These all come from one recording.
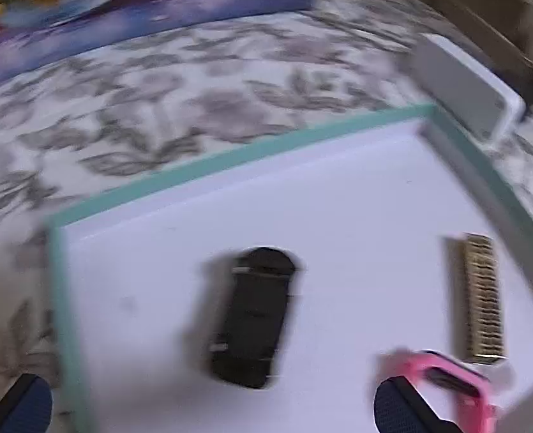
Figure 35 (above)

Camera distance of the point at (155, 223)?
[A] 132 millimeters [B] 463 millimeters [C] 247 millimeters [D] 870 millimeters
C
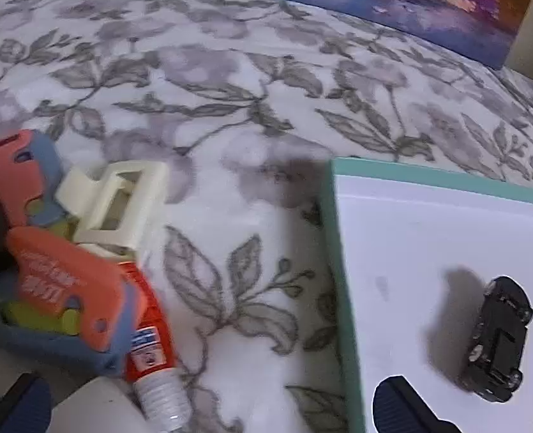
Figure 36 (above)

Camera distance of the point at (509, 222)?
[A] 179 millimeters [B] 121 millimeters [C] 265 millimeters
C
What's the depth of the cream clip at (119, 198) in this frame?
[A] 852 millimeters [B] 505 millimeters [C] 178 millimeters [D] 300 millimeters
C
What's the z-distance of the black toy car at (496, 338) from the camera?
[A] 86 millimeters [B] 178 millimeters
B
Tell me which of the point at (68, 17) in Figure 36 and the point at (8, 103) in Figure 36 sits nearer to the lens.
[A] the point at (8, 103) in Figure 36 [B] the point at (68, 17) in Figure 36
A
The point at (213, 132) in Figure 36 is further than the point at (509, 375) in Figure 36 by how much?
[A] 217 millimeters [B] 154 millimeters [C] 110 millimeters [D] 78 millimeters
D
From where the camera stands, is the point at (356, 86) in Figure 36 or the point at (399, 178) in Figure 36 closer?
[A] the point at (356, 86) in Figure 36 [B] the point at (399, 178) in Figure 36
B
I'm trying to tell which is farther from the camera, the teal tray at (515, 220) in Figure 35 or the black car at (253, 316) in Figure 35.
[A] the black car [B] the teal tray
B
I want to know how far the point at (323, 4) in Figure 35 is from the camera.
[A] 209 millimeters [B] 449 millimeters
B
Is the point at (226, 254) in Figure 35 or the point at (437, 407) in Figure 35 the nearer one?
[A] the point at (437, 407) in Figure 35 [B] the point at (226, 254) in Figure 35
A
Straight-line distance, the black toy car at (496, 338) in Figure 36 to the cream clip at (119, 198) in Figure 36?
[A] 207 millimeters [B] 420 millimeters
A
